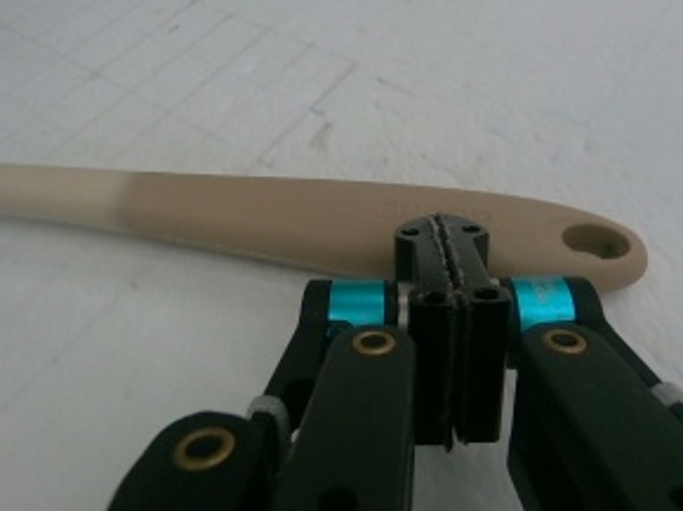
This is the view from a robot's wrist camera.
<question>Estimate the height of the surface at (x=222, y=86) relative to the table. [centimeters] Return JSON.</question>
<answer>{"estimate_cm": 0.0}</answer>
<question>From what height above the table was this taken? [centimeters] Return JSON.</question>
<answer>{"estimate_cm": 10.5}</answer>
